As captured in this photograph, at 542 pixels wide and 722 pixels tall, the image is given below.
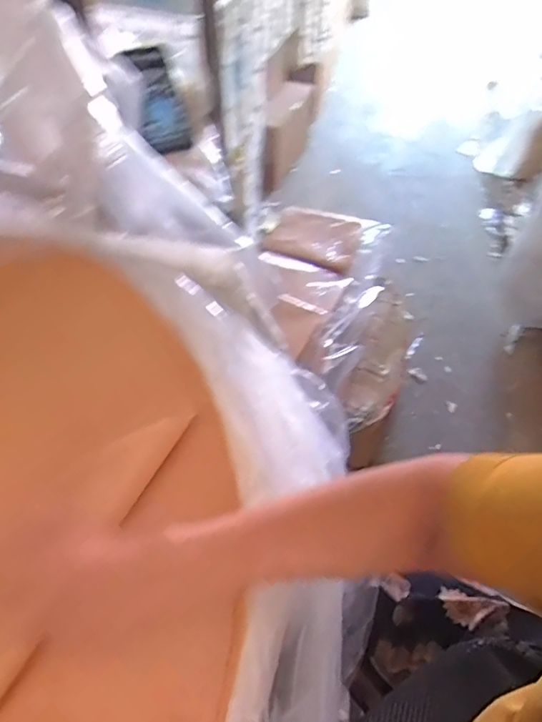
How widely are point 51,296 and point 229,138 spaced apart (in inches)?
30.20

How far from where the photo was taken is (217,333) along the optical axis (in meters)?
0.526

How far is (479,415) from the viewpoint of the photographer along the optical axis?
1.187 meters

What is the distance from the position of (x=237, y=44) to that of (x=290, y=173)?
81.3 cm

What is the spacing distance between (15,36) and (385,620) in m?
0.595

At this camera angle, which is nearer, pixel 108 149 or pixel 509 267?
pixel 108 149

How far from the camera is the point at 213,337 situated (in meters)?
0.525

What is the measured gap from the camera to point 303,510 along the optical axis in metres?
0.364

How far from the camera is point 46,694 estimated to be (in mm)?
371

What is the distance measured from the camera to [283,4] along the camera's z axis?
144.4 cm

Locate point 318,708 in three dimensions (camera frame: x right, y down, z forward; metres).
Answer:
(0.037, 0.270, 0.396)

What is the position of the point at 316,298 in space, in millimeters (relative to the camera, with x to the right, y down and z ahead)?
(92, -127, 1033)

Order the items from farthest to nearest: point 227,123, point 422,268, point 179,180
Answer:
point 422,268 → point 227,123 → point 179,180

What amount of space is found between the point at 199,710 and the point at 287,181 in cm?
180.9

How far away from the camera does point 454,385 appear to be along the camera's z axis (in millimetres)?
1197

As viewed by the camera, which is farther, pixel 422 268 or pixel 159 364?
pixel 422 268

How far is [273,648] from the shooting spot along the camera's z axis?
1.340ft

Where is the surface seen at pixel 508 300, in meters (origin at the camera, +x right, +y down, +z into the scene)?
(0.588, -0.150, 1.261)

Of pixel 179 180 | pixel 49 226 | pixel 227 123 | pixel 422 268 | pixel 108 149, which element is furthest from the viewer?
pixel 422 268

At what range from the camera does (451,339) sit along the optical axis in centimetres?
135.7

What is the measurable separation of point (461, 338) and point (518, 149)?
2.600ft

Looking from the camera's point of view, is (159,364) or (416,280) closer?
(159,364)

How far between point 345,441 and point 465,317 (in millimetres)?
907
